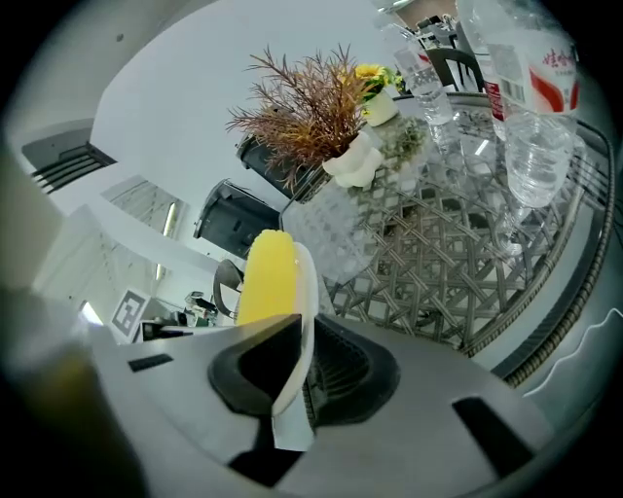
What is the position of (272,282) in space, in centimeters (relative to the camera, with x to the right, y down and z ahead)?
(-3.5, 3.3, 12.6)

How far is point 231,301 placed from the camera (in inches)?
52.72

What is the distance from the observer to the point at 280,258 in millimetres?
134

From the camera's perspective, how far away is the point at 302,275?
0.418 ft

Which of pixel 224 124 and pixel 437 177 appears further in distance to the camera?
pixel 224 124

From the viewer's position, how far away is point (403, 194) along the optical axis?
215 mm

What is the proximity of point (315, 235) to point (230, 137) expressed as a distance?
5.472 ft

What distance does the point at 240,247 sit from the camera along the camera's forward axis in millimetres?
1411

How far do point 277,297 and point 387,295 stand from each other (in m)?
0.14

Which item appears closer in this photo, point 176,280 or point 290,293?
point 290,293

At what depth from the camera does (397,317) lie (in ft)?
0.48

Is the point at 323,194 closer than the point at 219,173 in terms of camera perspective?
Yes

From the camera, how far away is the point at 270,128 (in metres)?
0.17

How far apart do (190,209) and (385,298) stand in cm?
538.8

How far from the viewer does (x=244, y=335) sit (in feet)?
0.21

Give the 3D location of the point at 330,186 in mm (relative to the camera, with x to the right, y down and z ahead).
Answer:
(53, -167, 396)

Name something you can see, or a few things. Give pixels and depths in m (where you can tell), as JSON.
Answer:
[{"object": "table", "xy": [439, 263], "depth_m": 0.139}, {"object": "plate", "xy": [304, 320]}]

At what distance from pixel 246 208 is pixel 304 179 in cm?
59.4
